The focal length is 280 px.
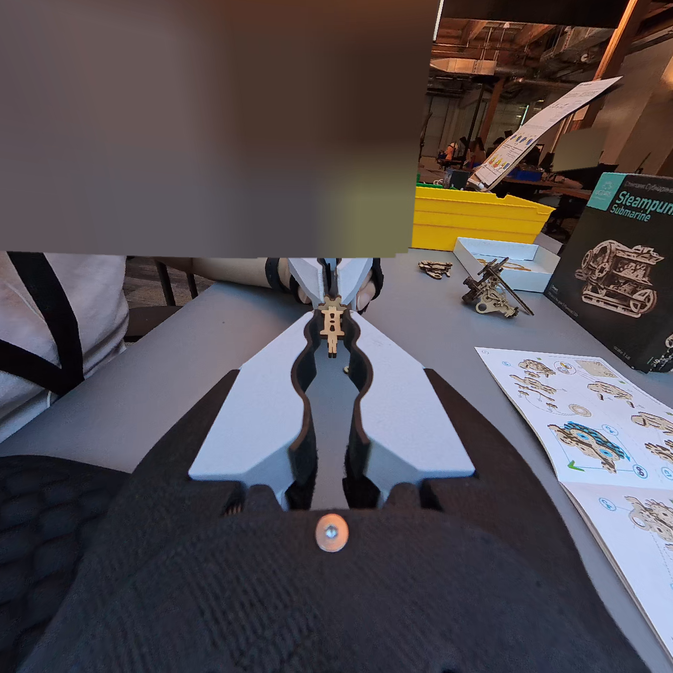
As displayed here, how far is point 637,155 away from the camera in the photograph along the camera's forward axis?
4907 millimetres

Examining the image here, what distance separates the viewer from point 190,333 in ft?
0.98

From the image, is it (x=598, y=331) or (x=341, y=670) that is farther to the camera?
(x=598, y=331)

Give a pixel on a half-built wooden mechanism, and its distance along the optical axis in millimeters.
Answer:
[489,295], 374 millimeters

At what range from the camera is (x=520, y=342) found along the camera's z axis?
12.94 inches

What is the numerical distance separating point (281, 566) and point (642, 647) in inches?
7.58

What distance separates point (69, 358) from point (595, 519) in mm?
371

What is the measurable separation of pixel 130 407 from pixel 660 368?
1.643 feet

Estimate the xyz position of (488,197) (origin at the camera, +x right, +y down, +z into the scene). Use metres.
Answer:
(0.388, -0.355, 0.722)

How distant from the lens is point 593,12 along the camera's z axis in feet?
11.47

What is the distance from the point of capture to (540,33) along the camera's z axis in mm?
4742

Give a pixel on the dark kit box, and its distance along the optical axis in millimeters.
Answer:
(619,277), 324 millimeters

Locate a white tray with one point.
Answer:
(469,251)

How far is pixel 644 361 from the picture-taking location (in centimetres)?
29.0

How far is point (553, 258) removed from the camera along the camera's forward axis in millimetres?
533

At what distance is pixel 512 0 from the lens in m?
3.52

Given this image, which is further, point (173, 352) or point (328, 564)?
point (173, 352)

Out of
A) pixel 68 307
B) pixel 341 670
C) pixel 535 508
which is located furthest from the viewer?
pixel 68 307

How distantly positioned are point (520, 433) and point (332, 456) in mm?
149

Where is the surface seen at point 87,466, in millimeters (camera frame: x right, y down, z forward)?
(-141, 73, 160)
